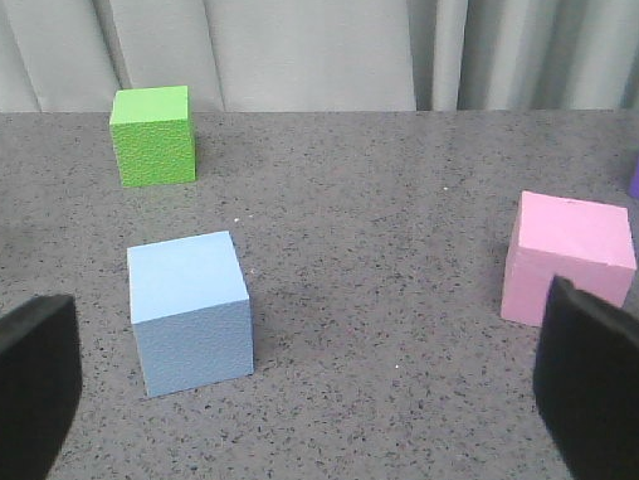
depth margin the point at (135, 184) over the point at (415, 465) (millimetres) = 191
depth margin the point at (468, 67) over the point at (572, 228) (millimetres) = 258
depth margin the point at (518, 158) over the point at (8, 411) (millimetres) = 468
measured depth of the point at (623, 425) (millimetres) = 85
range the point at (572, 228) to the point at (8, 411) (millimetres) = 349
